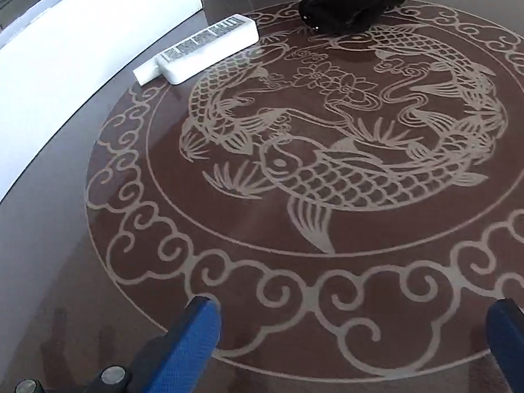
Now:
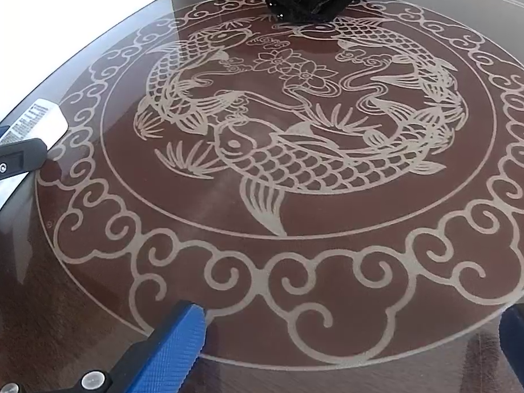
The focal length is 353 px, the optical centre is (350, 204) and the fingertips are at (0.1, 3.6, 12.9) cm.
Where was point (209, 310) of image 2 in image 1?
[262, 327]
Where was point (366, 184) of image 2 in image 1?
[410, 198]
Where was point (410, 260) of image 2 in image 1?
[455, 273]
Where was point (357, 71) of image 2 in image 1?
[396, 82]
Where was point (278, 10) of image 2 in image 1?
[313, 23]
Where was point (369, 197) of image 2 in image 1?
[414, 212]
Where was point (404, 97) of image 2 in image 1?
[445, 106]
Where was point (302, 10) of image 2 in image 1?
[336, 22]
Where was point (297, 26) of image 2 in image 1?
[334, 38]
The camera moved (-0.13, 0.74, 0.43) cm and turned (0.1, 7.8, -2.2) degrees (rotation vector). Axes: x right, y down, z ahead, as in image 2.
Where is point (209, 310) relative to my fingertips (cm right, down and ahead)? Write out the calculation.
Match in image 1: (262, 327)
Lens distortion: large, but it has little effect on this depth
Without the rotation = (262, 327) rotated by (-0.1, -7.8, 2.2) degrees = (204, 329)
Disparity in y = 329 - 310 = 19 px
Pixels from centre = 329 - 204 = 125 px
Depth = (focal length * move down - pixels from centre * move ahead) / disparity = (353 * 0.74 - 125 * 0.43) / 19 = (261.22 - 53.75) / 19 = 207.47 / 19 = 10.9 cm
Right of the camera ~ -4.8 cm
Down from the camera ~ 3.6 cm
From the fingertips = (right, down, depth) - fingertips = (-4.8, 3.6, 10.9) - (0.1, 3.6, 12.9) = (-4.9, 0.0, -2.0) cm
Between the fingers? maybe
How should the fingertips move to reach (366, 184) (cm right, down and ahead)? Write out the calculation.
Match in image 1: (410, 198)
Lens distortion: small
Without the rotation = (410, 198) rotated by (-0.1, -7.8, 2.2) degrees = (362, 200)
Disparity in y = 200 - 184 = 16 px
Pixels from centre = 200 - 204 = -4 px
Depth = (focal length * move down - pixels from centre * move ahead) / disparity = (353 * 0.74 - (-4) * 0.43) / 16 = (261.22 - (-1.72)) / 16 = 262.94 / 16 = 16.4 cm
Right of the camera = (x - centre x) * depth / focal length = (366 - 350) * 16.4 / 353 = 0.7 cm
Down from the camera = (y - centre y) * depth / focal length = (184 - 204) * 16.4 / 353 = -0.9 cm
From the fingertips = (right, down, depth) - fingertips = (0.7, -0.9, 16.4) - (0.1, 3.6, 12.9) = (0.6, -4.5, 3.5) cm
Between the fingers? no
